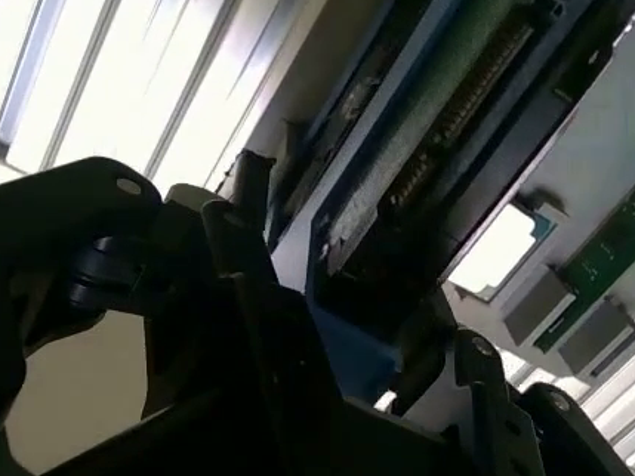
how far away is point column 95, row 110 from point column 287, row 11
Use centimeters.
My estimate is 8.9 centimeters.

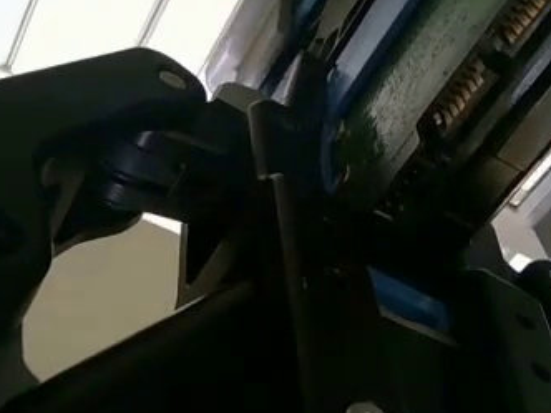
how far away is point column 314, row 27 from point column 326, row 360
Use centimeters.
My estimate is 13.0 centimeters.

